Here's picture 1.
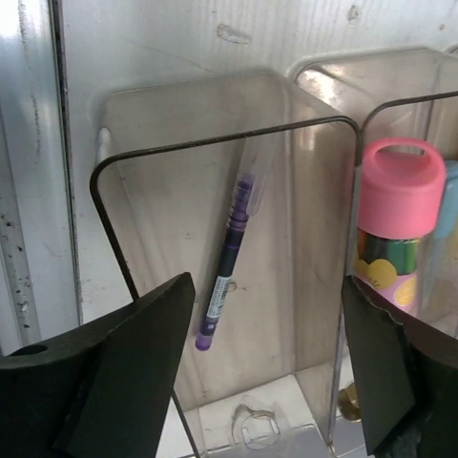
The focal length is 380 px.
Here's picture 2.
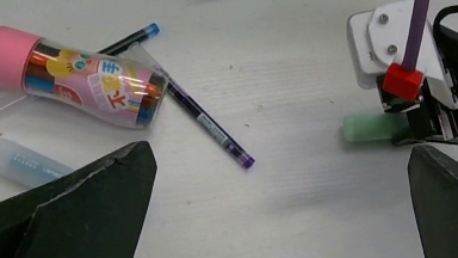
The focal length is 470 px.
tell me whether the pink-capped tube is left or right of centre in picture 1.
right
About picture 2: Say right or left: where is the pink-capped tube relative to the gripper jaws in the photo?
left
